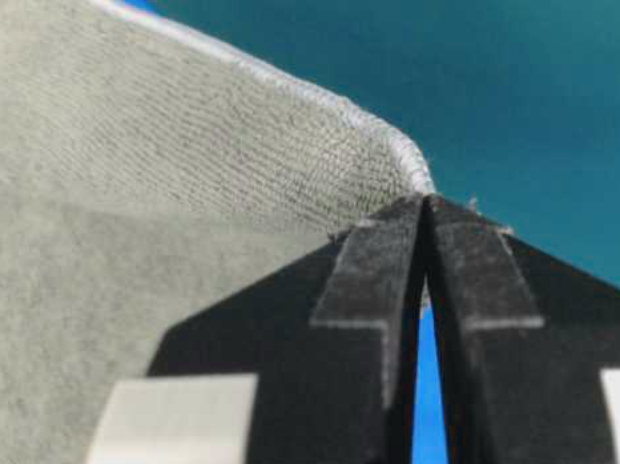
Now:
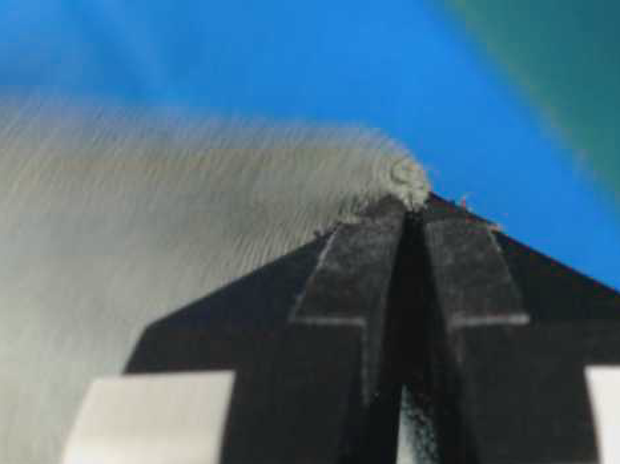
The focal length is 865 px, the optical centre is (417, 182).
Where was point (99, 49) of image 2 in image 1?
out of view
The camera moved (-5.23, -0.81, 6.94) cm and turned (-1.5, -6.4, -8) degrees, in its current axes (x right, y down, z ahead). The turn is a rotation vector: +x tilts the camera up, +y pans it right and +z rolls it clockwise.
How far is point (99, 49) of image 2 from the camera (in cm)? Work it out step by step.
In image 1: out of view, so can't triangulate
Estimated depth ≈ 40.5 cm
